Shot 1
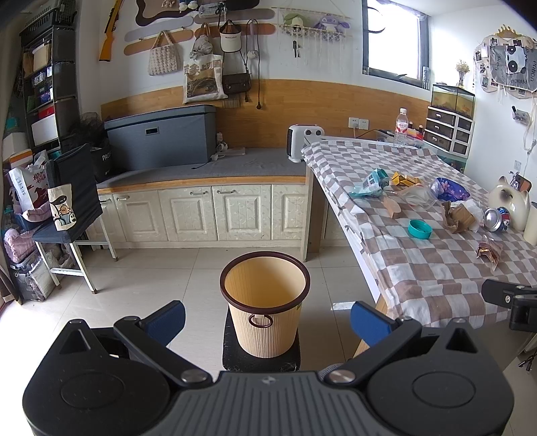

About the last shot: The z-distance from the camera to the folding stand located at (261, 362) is 28.8 inches.
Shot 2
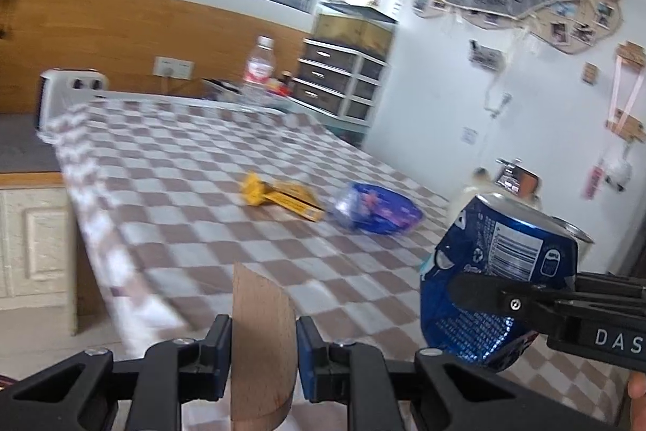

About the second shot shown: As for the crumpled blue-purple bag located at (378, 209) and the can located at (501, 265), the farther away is the crumpled blue-purple bag.
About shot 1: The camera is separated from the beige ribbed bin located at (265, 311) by 22.9 inches.
